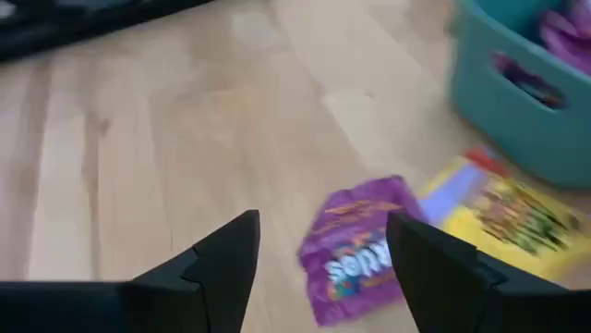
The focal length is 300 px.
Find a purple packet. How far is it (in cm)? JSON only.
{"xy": [359, 249], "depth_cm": 17.0}
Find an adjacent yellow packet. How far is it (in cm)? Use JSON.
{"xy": [503, 220], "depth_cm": 16.7}
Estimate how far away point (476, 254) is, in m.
0.072
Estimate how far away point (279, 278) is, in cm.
17.7
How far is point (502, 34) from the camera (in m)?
0.150
